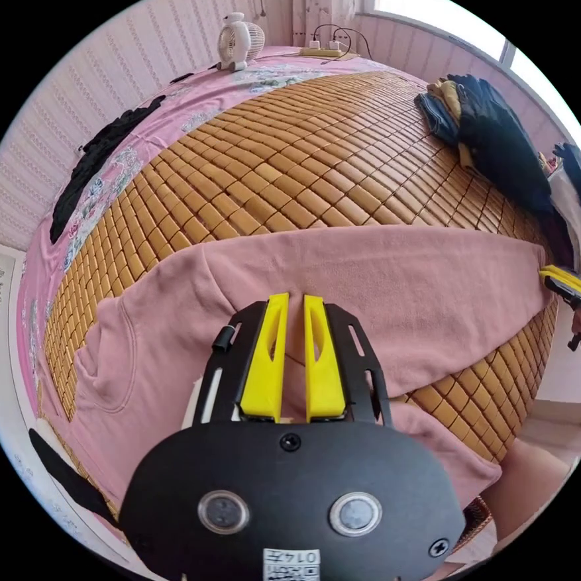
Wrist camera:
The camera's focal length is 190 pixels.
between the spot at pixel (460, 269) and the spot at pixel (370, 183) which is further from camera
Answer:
The spot at pixel (370, 183).
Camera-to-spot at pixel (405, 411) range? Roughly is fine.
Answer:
6in.
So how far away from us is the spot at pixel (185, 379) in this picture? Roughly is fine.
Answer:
8in.
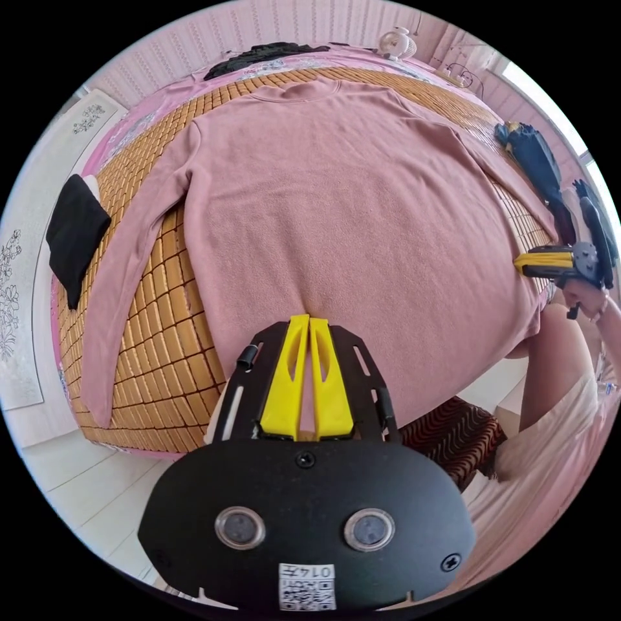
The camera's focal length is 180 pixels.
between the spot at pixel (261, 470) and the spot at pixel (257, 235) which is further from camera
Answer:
The spot at pixel (257, 235).
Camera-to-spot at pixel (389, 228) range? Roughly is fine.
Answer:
9in.
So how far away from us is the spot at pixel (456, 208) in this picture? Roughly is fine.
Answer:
9in.
